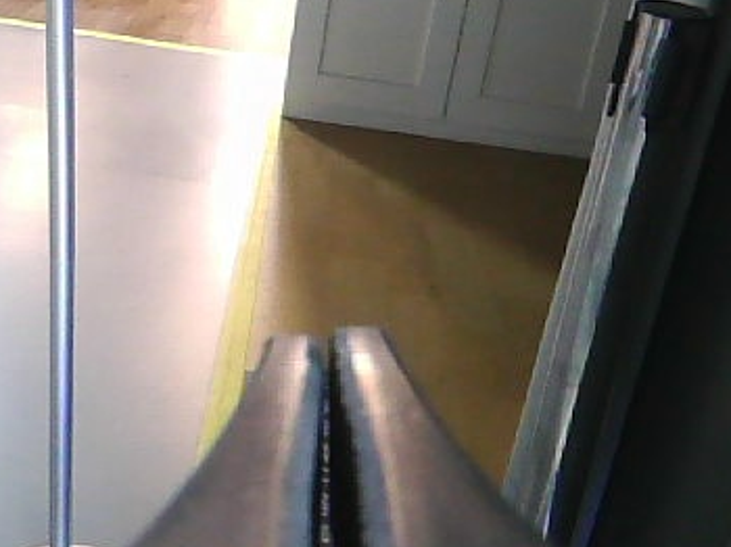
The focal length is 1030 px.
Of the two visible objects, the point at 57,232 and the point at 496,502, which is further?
the point at 57,232

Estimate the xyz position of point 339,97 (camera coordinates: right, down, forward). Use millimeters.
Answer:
(-79, -535, 3090)

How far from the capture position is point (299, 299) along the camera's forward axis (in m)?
2.147

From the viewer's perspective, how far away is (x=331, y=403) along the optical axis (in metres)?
0.101

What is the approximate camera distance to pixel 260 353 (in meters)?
1.931

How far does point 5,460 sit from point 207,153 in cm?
133.9

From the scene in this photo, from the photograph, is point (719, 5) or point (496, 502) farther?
point (719, 5)

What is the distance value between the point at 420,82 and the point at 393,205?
0.616 meters

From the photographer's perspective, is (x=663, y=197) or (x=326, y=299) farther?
(x=326, y=299)

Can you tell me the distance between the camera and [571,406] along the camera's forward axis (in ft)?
3.368

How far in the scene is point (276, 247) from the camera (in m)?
2.328

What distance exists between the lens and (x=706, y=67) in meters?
0.881

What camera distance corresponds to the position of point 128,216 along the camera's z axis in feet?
7.666

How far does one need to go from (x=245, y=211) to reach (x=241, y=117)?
2.059 feet

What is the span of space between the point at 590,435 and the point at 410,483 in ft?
3.250

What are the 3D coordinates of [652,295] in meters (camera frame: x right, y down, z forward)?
(0.275, 0.020, 1.015)

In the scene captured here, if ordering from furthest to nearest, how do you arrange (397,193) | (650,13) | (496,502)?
1. (397,193)
2. (650,13)
3. (496,502)

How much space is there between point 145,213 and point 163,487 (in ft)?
3.066

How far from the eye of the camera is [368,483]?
3.44 inches

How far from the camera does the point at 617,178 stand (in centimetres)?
94.0

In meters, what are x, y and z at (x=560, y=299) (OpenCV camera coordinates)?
(0.189, 0.024, 1.021)

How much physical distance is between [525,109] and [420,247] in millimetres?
915

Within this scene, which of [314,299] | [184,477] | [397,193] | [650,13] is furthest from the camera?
[397,193]
